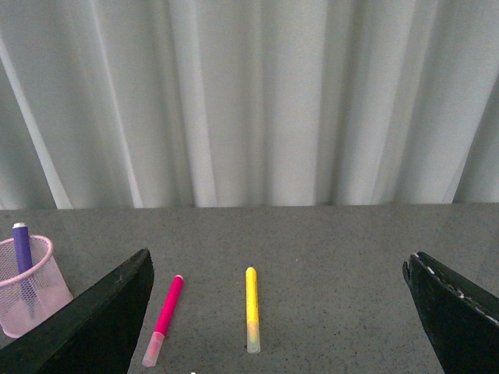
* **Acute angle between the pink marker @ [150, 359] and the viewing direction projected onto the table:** 6 deg
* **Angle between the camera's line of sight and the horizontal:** 28 deg
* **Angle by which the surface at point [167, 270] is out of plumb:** 90 deg
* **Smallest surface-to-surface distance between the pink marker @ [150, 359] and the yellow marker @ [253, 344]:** 0.09 metres
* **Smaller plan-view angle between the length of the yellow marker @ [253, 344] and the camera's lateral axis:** 89 deg
